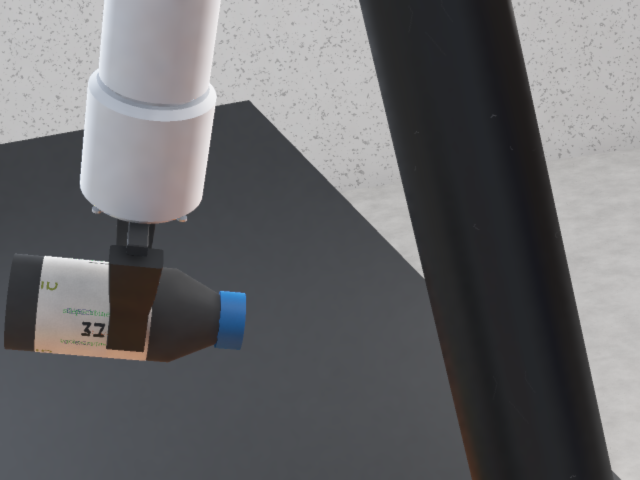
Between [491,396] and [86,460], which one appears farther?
[86,460]

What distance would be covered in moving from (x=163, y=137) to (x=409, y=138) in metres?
0.185

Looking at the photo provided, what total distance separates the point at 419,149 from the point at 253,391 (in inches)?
23.17

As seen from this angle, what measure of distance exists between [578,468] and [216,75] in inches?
133.63

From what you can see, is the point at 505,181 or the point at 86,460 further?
the point at 86,460

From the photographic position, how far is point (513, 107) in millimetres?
408

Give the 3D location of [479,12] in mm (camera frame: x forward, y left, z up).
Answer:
(400, -50, 72)

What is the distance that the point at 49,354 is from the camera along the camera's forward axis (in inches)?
43.49

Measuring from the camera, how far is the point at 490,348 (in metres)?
0.419

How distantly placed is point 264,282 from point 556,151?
9.235 ft

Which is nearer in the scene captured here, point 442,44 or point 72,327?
point 442,44

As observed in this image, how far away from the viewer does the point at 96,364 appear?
1.069 metres

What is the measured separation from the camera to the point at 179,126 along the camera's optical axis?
0.570 m

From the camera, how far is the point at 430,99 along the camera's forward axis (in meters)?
0.405

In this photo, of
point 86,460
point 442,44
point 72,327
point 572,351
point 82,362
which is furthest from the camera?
point 82,362

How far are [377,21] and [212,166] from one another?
4.117 feet

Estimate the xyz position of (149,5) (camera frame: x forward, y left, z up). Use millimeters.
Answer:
(538, 72, 99)

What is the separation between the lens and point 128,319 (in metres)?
0.619

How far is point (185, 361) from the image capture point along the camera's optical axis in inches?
41.34

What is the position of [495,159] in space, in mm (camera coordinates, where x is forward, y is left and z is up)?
(407, -56, 26)

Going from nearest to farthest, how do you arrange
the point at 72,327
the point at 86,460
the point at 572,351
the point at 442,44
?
the point at 442,44
the point at 572,351
the point at 72,327
the point at 86,460

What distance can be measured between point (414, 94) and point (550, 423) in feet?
0.389

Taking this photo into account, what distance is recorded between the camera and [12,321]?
0.627m
